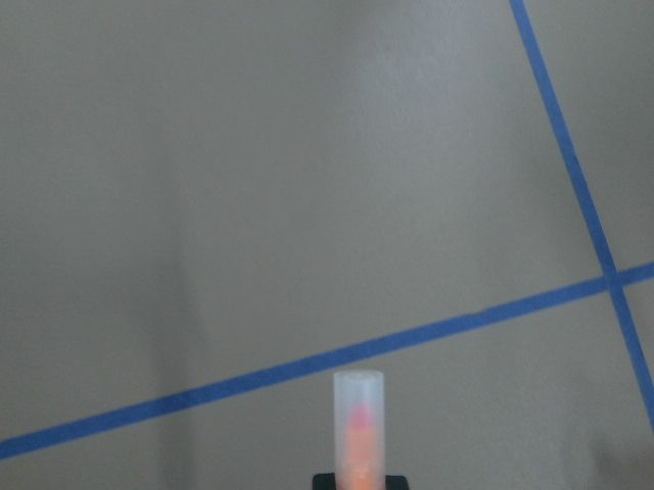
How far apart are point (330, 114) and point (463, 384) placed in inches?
7.48

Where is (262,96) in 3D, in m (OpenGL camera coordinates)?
(-0.042, 0.097, -0.305)

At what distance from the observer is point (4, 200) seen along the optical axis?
28.3 cm

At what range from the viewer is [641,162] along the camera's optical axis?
32.3 centimetres

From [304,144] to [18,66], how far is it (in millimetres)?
184

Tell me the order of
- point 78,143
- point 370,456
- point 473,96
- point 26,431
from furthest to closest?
1. point 473,96
2. point 78,143
3. point 26,431
4. point 370,456

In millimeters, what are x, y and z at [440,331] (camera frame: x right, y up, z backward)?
(71, -53, -296)

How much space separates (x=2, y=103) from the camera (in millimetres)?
290

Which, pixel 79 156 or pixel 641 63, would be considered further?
pixel 641 63

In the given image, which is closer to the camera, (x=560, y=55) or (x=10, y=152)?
(x=10, y=152)

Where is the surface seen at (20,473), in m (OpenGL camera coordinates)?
(-0.172, -0.127, -0.265)

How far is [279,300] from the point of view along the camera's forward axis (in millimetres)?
290

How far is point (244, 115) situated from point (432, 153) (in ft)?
0.407

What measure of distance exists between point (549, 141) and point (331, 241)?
0.534ft

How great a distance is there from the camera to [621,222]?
1.038ft

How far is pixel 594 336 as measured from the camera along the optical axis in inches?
11.98

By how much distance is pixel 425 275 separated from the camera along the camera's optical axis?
0.300 meters

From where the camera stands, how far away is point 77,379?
27.4 centimetres

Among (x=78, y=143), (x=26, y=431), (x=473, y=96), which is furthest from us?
(x=473, y=96)

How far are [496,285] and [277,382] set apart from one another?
0.150 meters

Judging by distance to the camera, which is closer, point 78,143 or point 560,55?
point 78,143

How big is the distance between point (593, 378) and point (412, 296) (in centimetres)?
12.7

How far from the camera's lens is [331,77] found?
0.311 metres
